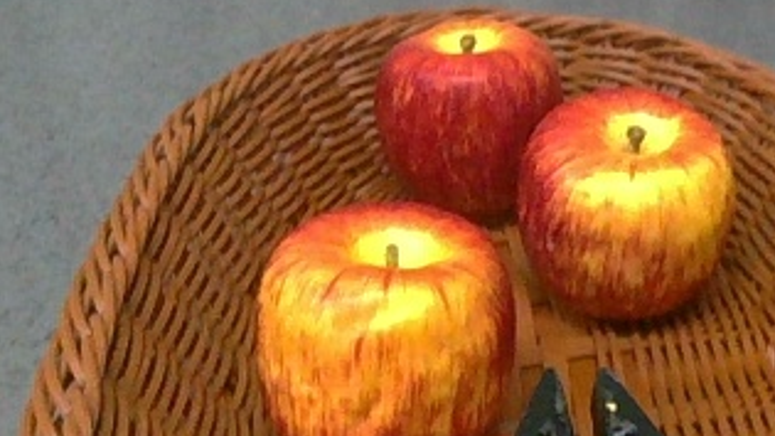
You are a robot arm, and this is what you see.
If the round red-streaked apple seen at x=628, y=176 must leave the photo by the nearest side, which way does it travel, right or left? Right.
If the round red-streaked apple were pushed sideways toward the image's middle, would it go left or right? Left.
